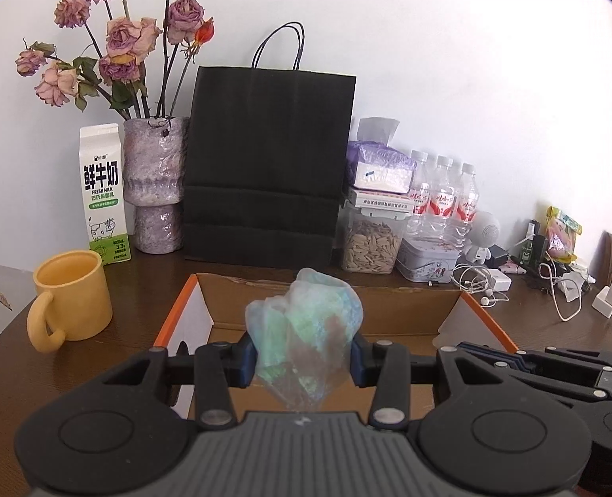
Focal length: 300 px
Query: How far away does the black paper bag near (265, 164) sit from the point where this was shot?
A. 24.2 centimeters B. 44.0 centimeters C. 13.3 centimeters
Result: B
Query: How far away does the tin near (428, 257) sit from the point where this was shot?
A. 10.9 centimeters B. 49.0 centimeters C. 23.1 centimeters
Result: B
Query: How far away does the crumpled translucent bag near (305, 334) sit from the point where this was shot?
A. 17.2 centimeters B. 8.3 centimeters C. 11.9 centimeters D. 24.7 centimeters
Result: C
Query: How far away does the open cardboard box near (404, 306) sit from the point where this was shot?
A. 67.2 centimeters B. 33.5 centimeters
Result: B
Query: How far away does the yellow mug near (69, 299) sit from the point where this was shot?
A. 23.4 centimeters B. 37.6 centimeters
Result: A
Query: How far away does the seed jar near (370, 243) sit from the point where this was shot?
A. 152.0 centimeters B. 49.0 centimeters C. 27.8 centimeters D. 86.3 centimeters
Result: B
